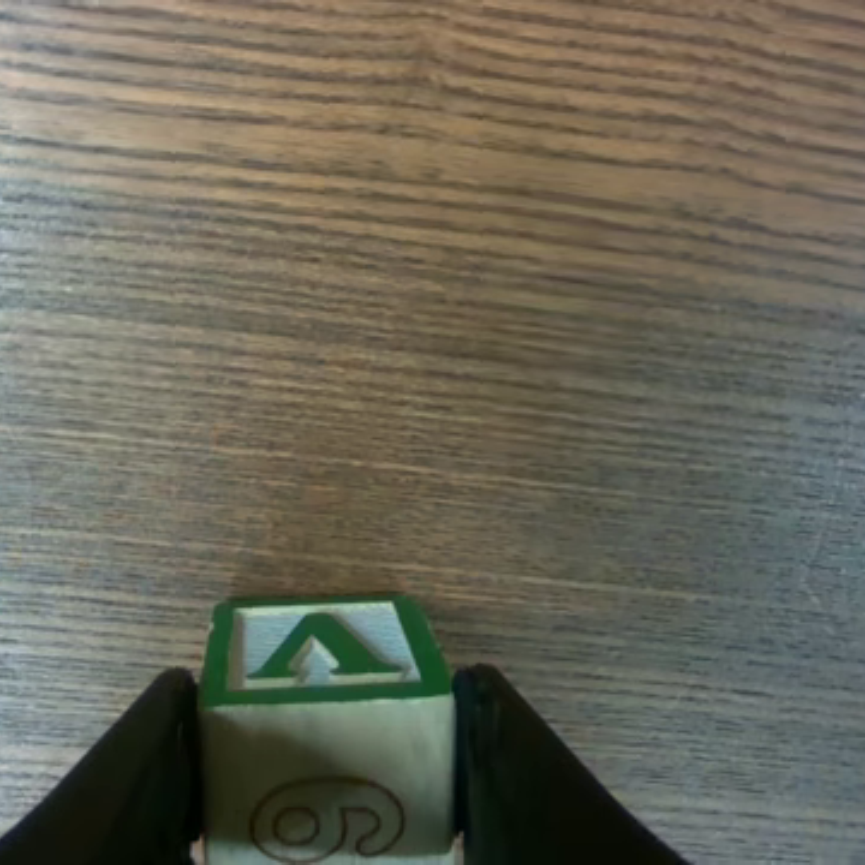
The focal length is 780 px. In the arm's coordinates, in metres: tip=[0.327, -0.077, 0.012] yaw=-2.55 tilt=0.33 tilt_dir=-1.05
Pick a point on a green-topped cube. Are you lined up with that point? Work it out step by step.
Green-topped cube: at (330, 736)
Going straight down, the gripper lands at: (323, 709)
Offset right in the picture ≈ 0.000 m
Offset up in the picture ≈ 0.001 m
Picture right, in the arm's axes = (cos(yaw), sin(yaw)) = (cos(-2.55), sin(-2.55)) = (-0.830, -0.558)
Picture up, in the arm's axes = (-sin(yaw), cos(yaw)) = (0.558, -0.830)
Move = offset right · picture right + offset up · picture up = 0.000 · (-0.830, -0.558) + 0.001 · (0.558, -0.830) = (0.001, -0.001) m
Target = tip + move = (0.327, -0.077) + (0.001, -0.001) = (0.328, -0.078) m
Length of the move = √(0.001² + (-0.001)²) = 0.001 m
Lined up (within 0.02 m)? 0.001 < 0.02, so yes
